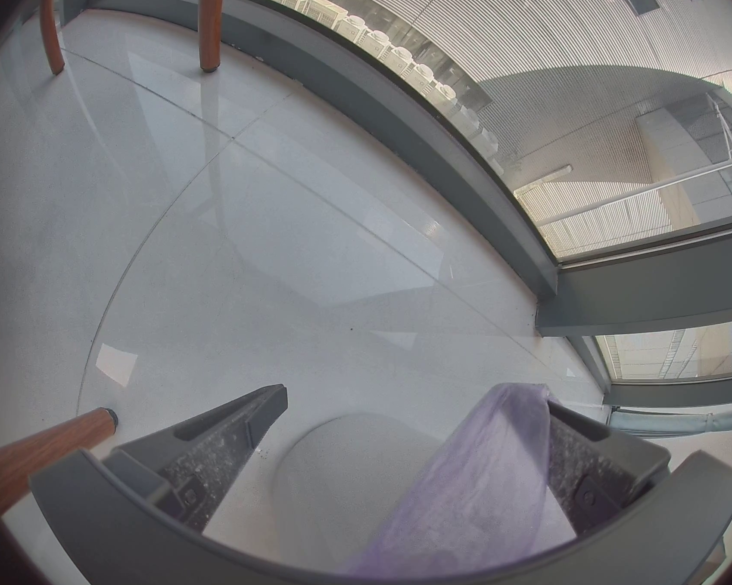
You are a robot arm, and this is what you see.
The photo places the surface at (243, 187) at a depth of 0.207 m.
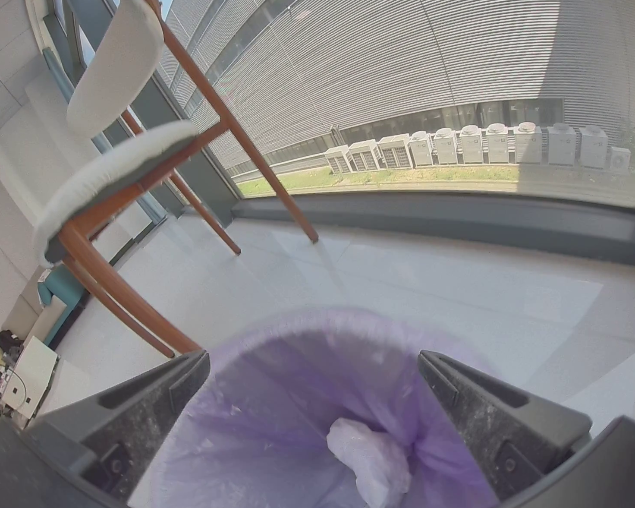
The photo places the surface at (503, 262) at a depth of 0.332 m.
